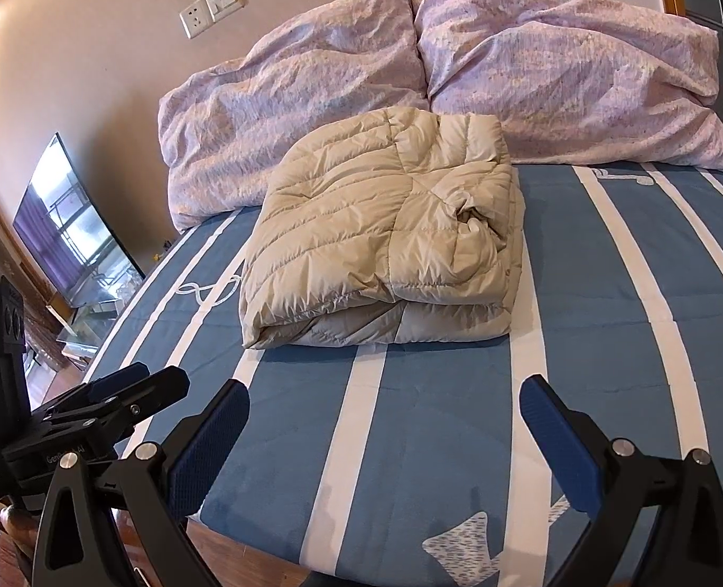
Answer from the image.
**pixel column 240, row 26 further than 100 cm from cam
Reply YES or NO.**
NO

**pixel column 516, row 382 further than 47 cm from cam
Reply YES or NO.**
NO

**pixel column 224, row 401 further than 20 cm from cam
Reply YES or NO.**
NO

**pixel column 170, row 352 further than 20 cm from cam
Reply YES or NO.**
YES

